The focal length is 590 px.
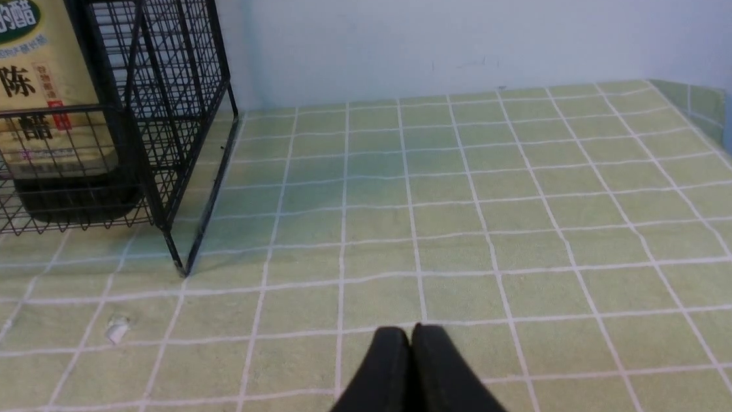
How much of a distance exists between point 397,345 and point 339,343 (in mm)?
224

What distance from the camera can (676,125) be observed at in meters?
0.497

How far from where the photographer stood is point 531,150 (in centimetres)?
48.1

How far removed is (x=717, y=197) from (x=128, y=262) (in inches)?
15.88

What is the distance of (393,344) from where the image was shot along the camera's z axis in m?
0.104

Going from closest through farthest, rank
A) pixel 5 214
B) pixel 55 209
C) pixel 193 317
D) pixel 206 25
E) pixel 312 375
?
pixel 312 375
pixel 193 317
pixel 55 209
pixel 5 214
pixel 206 25

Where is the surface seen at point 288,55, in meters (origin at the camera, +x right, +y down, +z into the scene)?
(-0.072, -0.141, 0.560)

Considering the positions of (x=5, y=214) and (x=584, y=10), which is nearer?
(x=5, y=214)

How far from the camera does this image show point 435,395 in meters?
0.086

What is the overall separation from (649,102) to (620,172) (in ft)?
0.451

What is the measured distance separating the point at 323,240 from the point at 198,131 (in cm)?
14.3

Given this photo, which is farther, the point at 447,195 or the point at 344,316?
the point at 447,195

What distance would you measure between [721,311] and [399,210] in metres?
0.207

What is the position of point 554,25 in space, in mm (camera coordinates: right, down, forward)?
(176, -168, 551)

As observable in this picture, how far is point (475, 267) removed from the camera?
1.199ft

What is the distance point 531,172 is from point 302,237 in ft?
0.603

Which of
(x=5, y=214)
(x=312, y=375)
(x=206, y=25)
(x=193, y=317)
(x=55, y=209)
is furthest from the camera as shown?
(x=206, y=25)

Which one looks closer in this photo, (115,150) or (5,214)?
(115,150)

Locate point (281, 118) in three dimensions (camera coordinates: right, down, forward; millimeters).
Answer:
(-80, -83, 569)

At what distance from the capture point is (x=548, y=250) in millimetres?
373

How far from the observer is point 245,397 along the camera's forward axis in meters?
0.297

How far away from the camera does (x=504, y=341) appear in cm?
31.2

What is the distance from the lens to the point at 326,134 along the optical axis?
53.2 centimetres
